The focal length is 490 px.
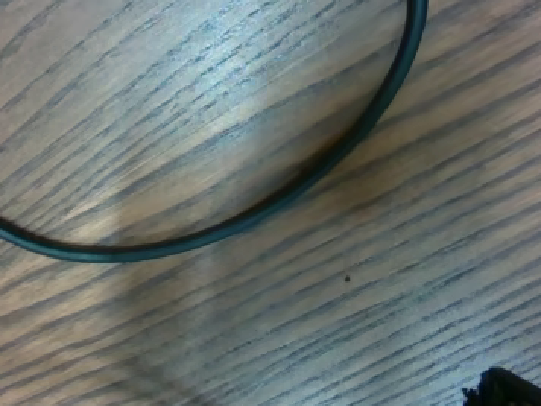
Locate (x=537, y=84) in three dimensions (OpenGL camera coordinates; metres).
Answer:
(0.069, 0.031, -0.133)

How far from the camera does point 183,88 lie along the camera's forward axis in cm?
13.8

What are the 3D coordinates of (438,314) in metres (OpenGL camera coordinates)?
(0.050, -0.033, -0.150)

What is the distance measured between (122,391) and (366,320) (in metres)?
0.085

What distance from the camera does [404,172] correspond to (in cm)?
14.1

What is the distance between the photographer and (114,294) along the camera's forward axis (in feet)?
0.506

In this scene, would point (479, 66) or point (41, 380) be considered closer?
point (479, 66)

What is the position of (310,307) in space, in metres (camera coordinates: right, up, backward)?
(0.012, -0.032, -0.152)

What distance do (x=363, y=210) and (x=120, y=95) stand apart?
7.7cm

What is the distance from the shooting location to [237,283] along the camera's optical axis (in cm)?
15.1

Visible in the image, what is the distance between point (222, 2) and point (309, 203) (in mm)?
60

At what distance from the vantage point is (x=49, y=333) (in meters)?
0.159

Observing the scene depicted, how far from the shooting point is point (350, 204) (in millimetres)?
143

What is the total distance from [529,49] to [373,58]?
0.040 meters

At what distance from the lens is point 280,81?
0.137 metres

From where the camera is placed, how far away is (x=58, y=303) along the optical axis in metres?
0.156

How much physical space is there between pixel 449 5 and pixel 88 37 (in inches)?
3.83

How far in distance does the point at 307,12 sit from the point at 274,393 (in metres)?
0.115

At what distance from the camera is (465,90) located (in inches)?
5.30

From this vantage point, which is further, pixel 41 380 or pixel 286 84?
pixel 41 380
